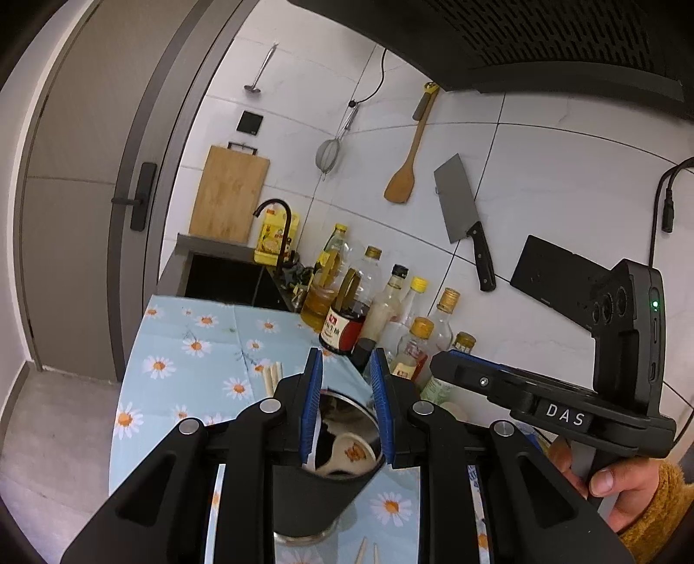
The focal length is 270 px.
Prompt: The flowered spoon near (347, 454): less than 0.4 m from camera? Write 1 for yes and 0 for no.
Response: 1

Prompt: For this image, determine the depth of point (248, 209). Answer in a sentence.
Response: The camera sees point (248, 209) at a depth of 1.002 m.

Prompt: What is the direct line distance between point (371, 95) and the flowered spoon near (347, 454)? Answer in a sentence.
Response: Between point (371, 95) and the flowered spoon near (347, 454), the distance is 1.056 m.

Prompt: When you look at this picture and think about how far things are from the camera, which would you say is nearer, point (241, 391) or point (261, 172)? Answer in a sentence.
Response: For point (241, 391) versus point (261, 172), closer to the camera is point (241, 391).

Prompt: what is distance of point (304, 242) to the camera
Answer in a sentence.
Response: The distance from the camera to point (304, 242) is 1.126 m.

